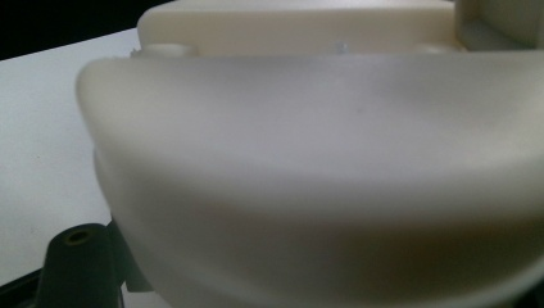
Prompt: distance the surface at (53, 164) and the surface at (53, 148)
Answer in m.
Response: Looks like 0.021 m.

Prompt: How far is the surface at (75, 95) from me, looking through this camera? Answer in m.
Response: About 0.265 m from the camera.

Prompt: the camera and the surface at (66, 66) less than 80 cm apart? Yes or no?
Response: yes

